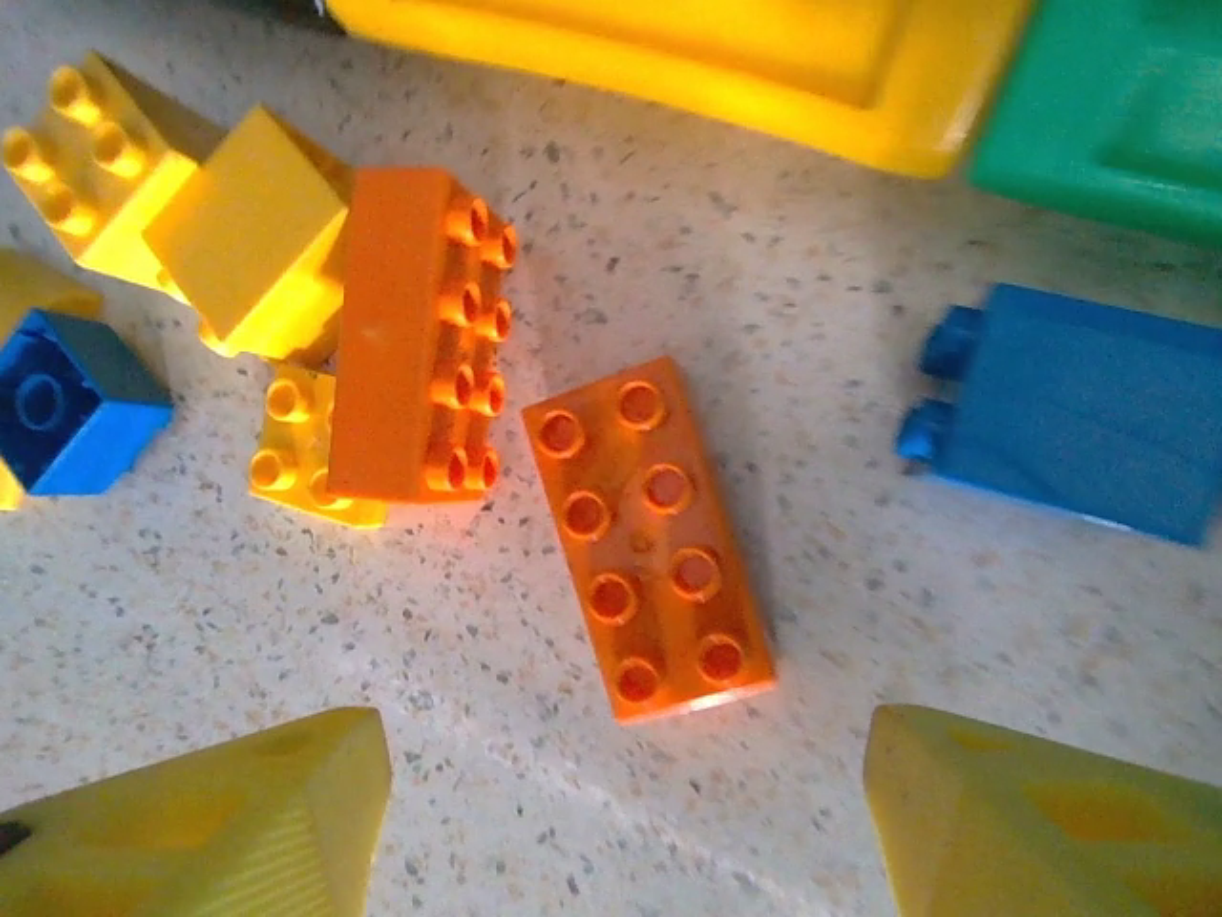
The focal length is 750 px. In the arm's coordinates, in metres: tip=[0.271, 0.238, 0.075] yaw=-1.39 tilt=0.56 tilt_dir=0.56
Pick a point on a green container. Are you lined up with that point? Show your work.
Green container: at (1104, 125)
Spot straight below the gripper: (680, 669)
Offset right in the picture ≈ 0.065 m
Offset up in the picture ≈ 0.083 m
Picture right, in the arm's axes = (cos(yaw), sin(yaw)) = (cos(-1.39), sin(-1.39)) = (0.180, -0.984)
Picture up, in the arm's axes = (-sin(yaw), cos(yaw)) = (0.984, 0.180)
Move = offset right × picture right + offset up × picture up = 0.065 × (0.180, -0.984) + 0.083 × (0.984, 0.180) = (0.093, -0.049) m
Goal = tip + move = (0.271, 0.238) + (0.093, -0.049) = (0.364, 0.189) m
Distance to move = √(0.093² + (-0.049)²) = 0.105 m
Lined up (within 0.02 m)? 0.105 ≥ 0.02, so no
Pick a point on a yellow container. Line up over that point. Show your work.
Yellow container: at (881, 85)
Spot straight below the gripper: (680, 669)
Offset right in the picture ≈ 0.035 m
Offset up in the picture ≈ 0.093 m
Picture right, in the arm's axes = (cos(yaw), sin(yaw)) = (cos(-1.39), sin(-1.39)) = (0.180, -0.984)
Picture up, in the arm's axes = (-sin(yaw), cos(yaw)) = (0.984, 0.180)
Move = offset right × picture right + offset up × picture up = 0.035 × (0.180, -0.984) + 0.093 × (0.984, 0.180) = (0.098, -0.018) m
Goal = tip + move = (0.271, 0.238) + (0.098, -0.018) = (0.369, 0.220) m
Distance to move = √(0.098² + (-0.018)²) = 0.100 m
Already lined up (within 0.02 m)? 0.100 ≥ 0.02, so no
